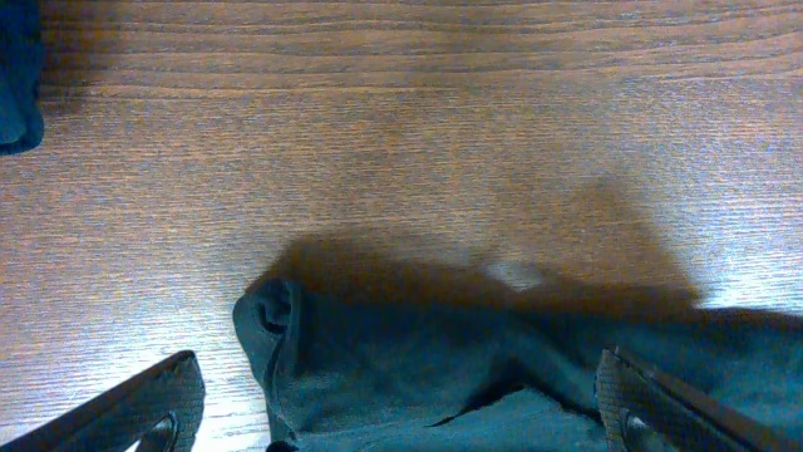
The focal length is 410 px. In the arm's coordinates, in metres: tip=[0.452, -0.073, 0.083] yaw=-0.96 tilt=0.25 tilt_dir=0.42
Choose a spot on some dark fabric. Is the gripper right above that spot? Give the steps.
Dark fabric: at (389, 377)
Where the gripper would land: (391, 261)
Error right in the picture ≈ -0.001 m
Error up in the picture ≈ -0.047 m
Picture right, in the arm's axes = (cos(yaw), sin(yaw)) = (cos(-0.96), sin(-0.96)) = (0.574, -0.819)
Picture up, in the arm's axes = (-sin(yaw), cos(yaw)) = (0.819, 0.574)
Move = error right × picture right + error up × picture up = -0.001 × (0.574, -0.819) + (-0.047) × (0.819, 0.574) = (-0.039, -0.026) m
New position = tip + move = (0.452, -0.073) + (-0.039, -0.026) = (0.413, -0.099) m
Length of the move = √((-0.039)² + (-0.026)²) = 0.047 m
Lined up (within 0.02 m)? 0.047 ≥ 0.02, so no
